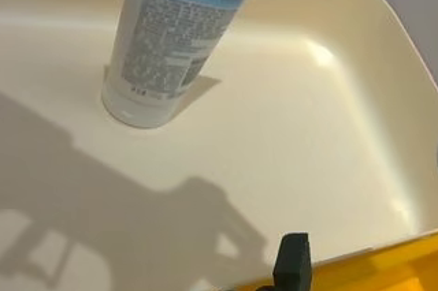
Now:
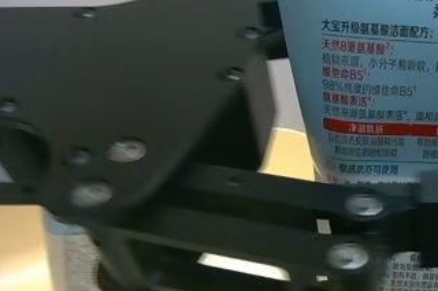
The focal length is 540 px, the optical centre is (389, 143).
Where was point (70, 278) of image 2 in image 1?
[138, 32]
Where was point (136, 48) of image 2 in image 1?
out of view
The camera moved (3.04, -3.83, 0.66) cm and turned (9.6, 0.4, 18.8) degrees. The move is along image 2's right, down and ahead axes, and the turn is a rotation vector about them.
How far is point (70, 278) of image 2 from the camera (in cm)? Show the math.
Same point in image 1: (138, 32)
Lens distortion: too large to triangulate
Depth ~ 29.8 cm
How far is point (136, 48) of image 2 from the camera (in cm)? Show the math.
Same point in image 1: out of view, so can't triangulate
Depth ~ 11.3 cm
